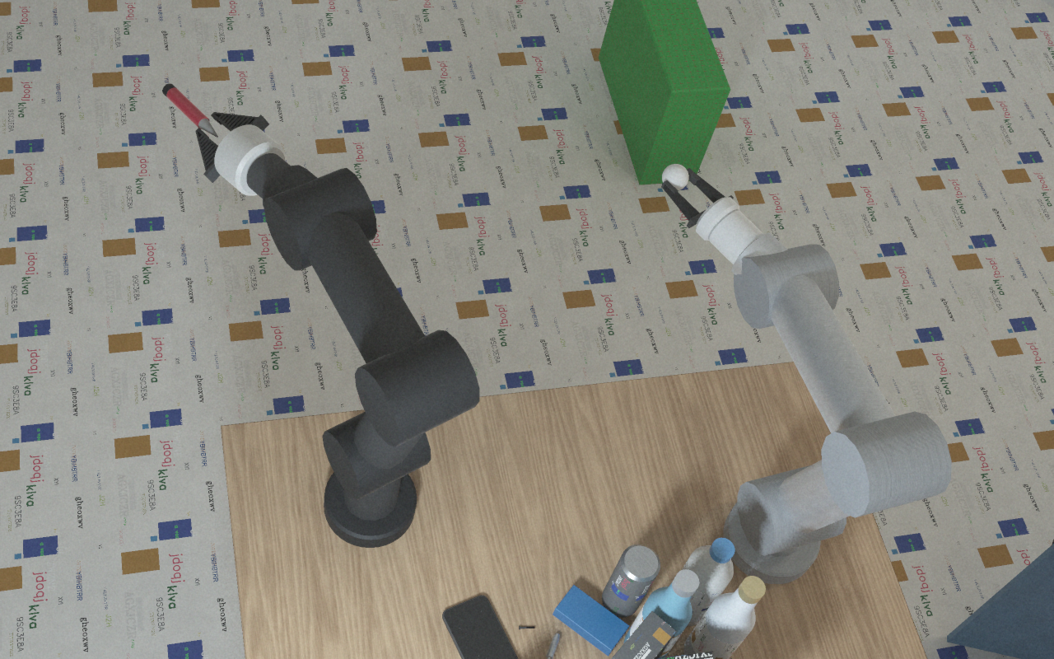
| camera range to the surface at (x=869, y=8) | 4.00 m |
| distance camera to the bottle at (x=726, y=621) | 1.70 m |
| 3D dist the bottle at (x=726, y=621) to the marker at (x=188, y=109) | 0.97 m |
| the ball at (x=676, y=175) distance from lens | 1.98 m |
